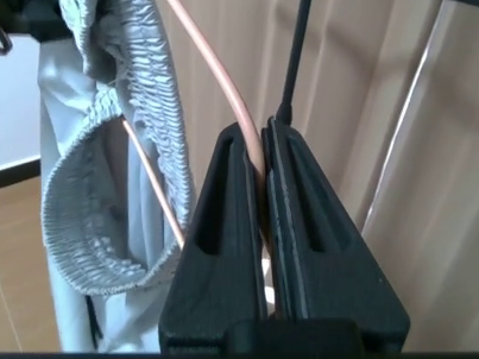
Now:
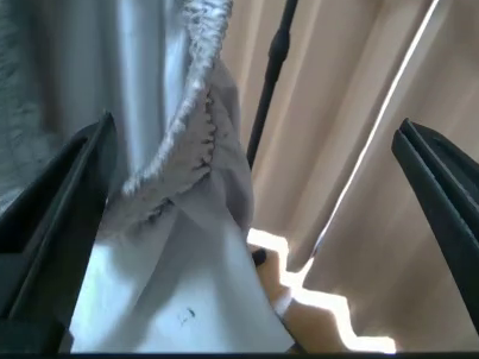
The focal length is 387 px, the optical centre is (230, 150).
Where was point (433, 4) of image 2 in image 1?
[417, 72]
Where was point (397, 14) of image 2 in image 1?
[388, 83]
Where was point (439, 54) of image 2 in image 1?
[428, 115]
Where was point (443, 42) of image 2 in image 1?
[431, 105]
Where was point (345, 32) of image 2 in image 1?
[343, 99]
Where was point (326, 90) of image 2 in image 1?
[332, 151]
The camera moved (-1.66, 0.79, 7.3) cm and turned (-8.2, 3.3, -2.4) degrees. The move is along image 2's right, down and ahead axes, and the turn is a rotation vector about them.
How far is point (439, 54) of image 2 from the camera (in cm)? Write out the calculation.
Match in image 1: (428, 115)
Lens distortion: small
Corrected for the turn = (428, 115) rotated by (8.2, -3.3, 2.4) degrees = (407, 68)
Shift in x = 407 − 439 = -32 px
Pixels from centre = 407 − 230 = 177 px
Depth = (focal length × move right − pixels from centre × move ahead) ÷ shift = (387 × (-1.66) − 177 × 7.3) ÷ (-32) = (-642.42 − 1292.1) ÷ (-32) = -1934.52 ÷ (-32) = 60.5 cm
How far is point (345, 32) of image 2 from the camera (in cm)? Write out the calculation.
Match in image 1: (343, 99)
Lens distortion: small
Corrected for the turn = (343, 99) rotated by (8.2, -3.3, 2.4) degrees = (325, 47)
Shift in x = 325 − 345 = -20 px
Pixels from centre = 325 − 230 = 95 px
Depth = (focal length × move right − pixels from centre × move ahead) ÷ shift = (387 × (-1.66) − 95 × 7.3) ÷ (-20) = (-642.42 − 693.5) ÷ (-20) = -1335.92 ÷ (-20) = 66.8 cm
